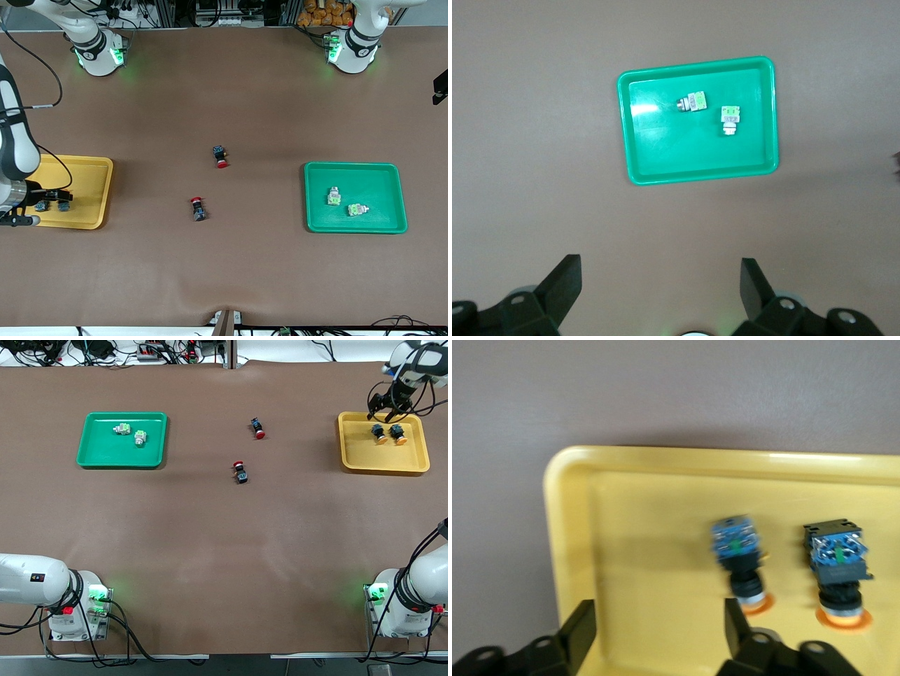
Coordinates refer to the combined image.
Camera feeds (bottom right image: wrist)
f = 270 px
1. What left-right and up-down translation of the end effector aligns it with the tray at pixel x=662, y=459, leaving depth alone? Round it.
0 centimetres right and 9 centimetres up
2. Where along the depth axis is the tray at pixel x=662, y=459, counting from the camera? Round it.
20 centimetres
